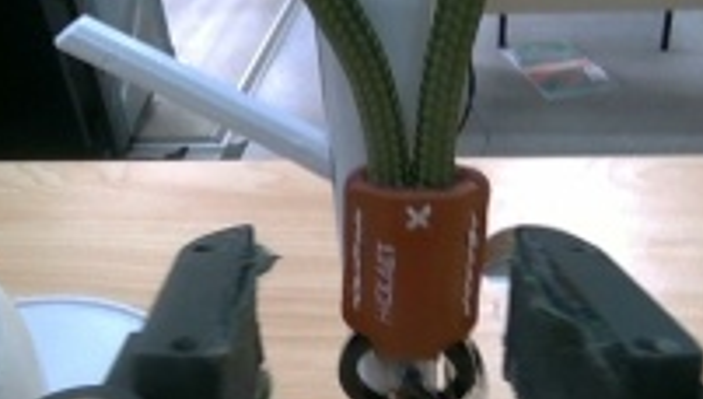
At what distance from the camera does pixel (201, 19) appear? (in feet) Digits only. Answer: 8.1
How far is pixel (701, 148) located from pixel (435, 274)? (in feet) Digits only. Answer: 5.4
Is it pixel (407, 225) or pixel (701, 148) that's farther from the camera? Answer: pixel (701, 148)
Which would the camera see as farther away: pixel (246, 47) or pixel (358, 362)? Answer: pixel (246, 47)
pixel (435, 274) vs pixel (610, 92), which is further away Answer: pixel (610, 92)
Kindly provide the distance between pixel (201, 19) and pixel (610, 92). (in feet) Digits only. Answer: 4.3
